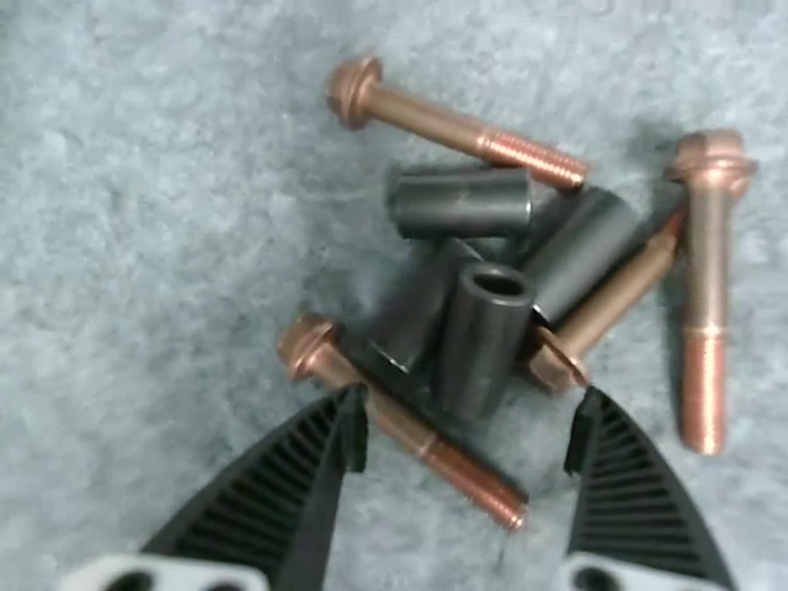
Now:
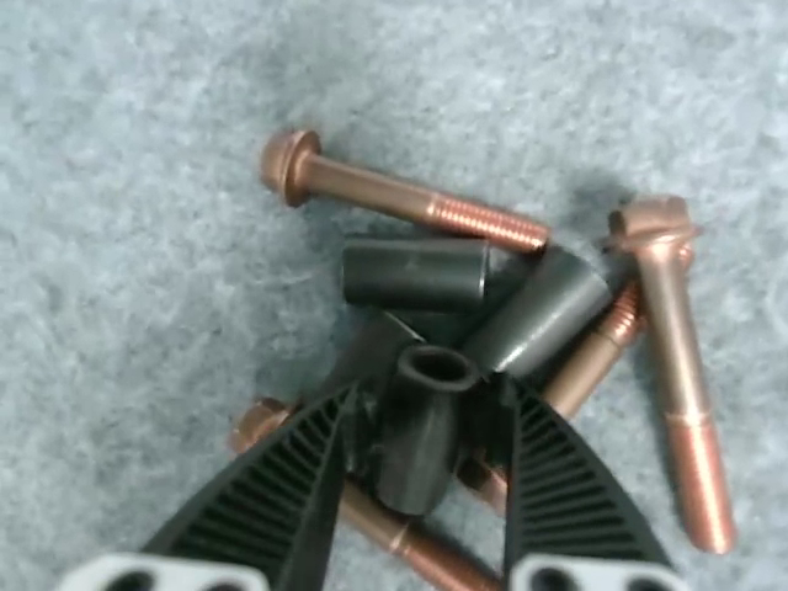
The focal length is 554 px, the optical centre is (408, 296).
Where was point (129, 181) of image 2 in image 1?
[196, 97]
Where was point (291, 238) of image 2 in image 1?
[346, 160]
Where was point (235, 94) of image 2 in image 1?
[304, 23]
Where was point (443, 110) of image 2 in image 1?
[498, 55]
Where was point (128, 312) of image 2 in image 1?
[187, 218]
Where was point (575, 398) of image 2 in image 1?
[602, 317]
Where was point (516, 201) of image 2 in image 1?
[559, 141]
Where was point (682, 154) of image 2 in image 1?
[719, 109]
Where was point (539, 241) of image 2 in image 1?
[578, 177]
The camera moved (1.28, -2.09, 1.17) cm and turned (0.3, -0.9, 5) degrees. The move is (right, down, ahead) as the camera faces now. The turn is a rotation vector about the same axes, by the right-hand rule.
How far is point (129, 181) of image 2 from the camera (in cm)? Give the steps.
Match in image 1: (196, 97)
Lens distortion: small
Corrected for the turn = (196, 97) rotated by (-0.3, 0.9, -5) degrees = (190, 120)
Shift in x = 190 − 129 = 61 px
Pixels from centre = 190 − 408 = -218 px
Depth = (focal length × move right − pixels from centre × move ahead) ÷ shift = (554 × 1.28 − (-218) × 1.17) ÷ 61 = (709.12 − (-255.06)) ÷ 61 = 964.18 ÷ 61 = 15.8 cm
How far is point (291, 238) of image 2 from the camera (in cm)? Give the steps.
Match in image 1: (346, 160)
Lens distortion: small
Corrected for the turn = (346, 160) rotated by (-0.3, 0.9, -5) degrees = (343, 169)
Shift in y = 169 − 238 = -69 px
Pixels from centre = 169 − 296 = -127 px
Depth = (focal length × move down − pixels from centre × move ahead) ÷ shift = (554 × (-2.09) − (-127) × 1.17) ÷ (-69) = (-1157.86 − (-148.59)) ÷ (-69) = -1009.27 ÷ (-69) = 14.6 cm
